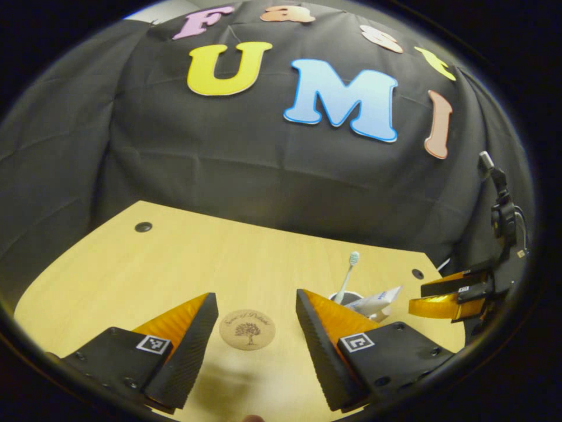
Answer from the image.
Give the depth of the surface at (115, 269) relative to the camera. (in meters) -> About 0.292 m.
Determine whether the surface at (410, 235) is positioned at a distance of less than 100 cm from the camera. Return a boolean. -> True
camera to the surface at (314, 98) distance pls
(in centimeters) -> About 54.4 cm.
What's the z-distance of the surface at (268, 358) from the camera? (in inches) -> About 9.0 in.
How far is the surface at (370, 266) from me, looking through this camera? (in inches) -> About 21.5 in.
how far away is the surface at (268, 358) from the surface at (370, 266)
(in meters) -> About 0.454 m.
